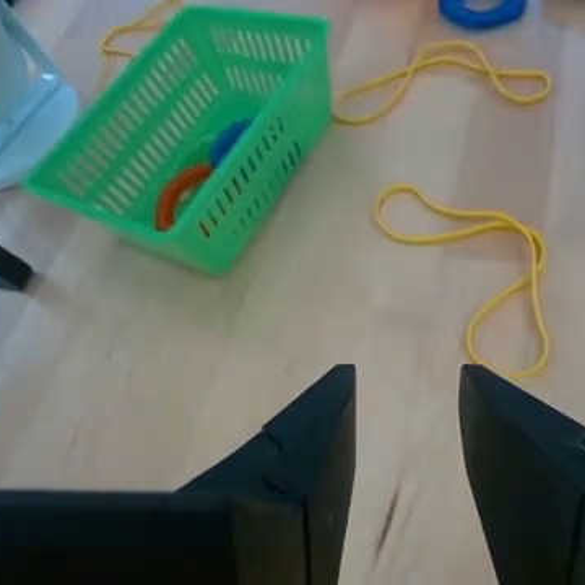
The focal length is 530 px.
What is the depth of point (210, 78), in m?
0.34
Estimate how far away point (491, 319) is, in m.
0.23
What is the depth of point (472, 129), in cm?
29.4
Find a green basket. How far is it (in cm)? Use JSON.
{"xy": [192, 138], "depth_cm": 34.1}
